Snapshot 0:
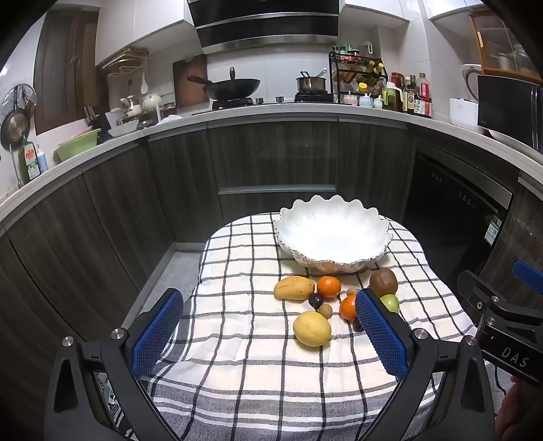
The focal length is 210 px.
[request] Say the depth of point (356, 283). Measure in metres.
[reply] 0.406
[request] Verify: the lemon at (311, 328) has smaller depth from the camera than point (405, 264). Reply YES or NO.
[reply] YES
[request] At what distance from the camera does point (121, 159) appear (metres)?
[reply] 0.758
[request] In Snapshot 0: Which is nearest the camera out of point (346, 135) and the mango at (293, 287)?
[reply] mango at (293, 287)
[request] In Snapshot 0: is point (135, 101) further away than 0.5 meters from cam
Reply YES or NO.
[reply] YES
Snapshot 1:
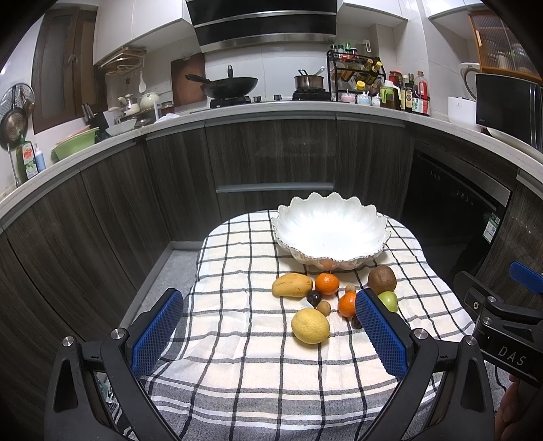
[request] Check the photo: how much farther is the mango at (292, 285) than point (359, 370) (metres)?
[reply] 0.131
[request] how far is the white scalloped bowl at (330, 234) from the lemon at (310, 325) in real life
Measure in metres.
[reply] 0.305
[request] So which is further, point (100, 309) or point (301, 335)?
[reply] point (100, 309)
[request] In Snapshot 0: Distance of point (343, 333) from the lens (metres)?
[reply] 0.312
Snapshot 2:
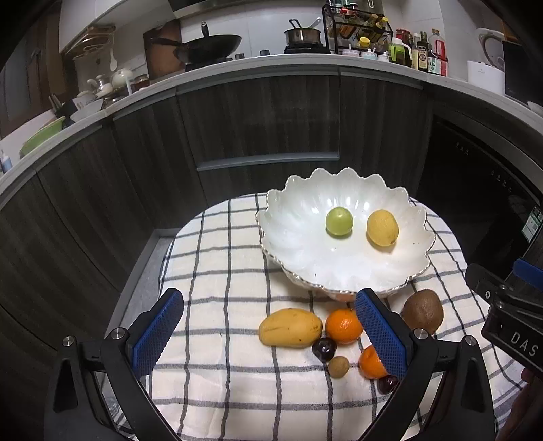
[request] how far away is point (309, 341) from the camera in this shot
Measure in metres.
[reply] 0.214
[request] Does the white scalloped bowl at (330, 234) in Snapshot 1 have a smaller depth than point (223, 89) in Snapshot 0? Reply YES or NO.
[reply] YES
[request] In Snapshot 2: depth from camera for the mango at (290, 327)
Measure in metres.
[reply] 0.221
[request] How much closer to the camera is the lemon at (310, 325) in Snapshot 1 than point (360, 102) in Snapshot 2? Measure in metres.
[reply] 0.326
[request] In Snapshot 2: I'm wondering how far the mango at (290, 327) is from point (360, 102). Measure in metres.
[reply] 0.761
